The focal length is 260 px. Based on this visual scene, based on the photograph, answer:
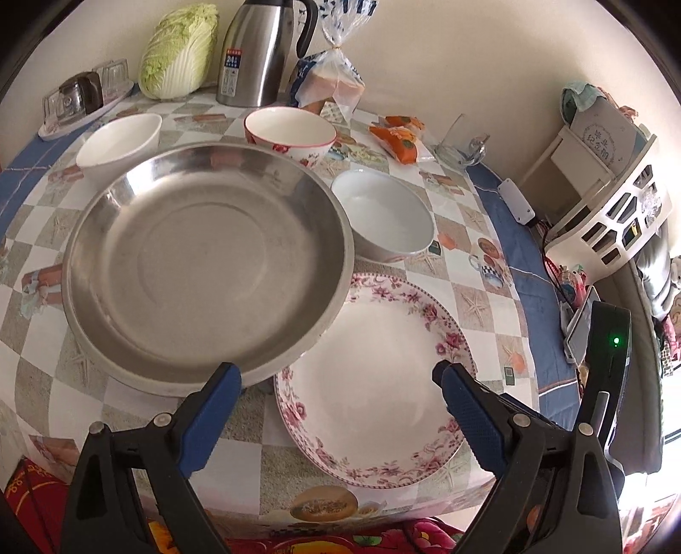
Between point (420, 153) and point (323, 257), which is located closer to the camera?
point (323, 257)

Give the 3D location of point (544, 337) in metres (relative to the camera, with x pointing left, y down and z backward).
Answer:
(-0.342, 0.074, -0.332)

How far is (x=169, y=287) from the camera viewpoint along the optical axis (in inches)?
6.54

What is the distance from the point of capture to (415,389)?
0.217 meters

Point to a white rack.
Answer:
(604, 196)

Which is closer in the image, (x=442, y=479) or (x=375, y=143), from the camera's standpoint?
(x=442, y=479)

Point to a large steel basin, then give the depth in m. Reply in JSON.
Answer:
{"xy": [204, 264], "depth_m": 0.185}

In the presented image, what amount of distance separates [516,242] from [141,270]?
58.7 centimetres

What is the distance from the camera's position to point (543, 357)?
0.309 m

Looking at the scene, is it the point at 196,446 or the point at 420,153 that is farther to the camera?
the point at 420,153

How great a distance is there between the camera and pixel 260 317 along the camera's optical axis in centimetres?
18.1

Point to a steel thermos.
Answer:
[259, 51]

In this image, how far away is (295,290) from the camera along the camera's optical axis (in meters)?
0.200

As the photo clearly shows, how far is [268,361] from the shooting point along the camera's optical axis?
136 millimetres

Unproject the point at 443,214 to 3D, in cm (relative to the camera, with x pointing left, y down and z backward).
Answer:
(-16.4, -12.4, -37.4)

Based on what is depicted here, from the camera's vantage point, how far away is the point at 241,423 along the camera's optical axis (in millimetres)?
164

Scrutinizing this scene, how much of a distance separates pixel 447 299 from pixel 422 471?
0.630 ft

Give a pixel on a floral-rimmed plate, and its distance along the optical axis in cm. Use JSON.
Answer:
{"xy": [375, 375], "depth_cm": 21.2}

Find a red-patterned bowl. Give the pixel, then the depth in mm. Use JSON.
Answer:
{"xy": [289, 132], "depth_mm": 309}

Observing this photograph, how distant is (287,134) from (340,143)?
103 millimetres

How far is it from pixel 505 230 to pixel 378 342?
39.8 cm

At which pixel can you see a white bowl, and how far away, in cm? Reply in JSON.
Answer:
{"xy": [387, 217], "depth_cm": 28.4}

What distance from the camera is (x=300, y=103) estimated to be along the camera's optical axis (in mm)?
360
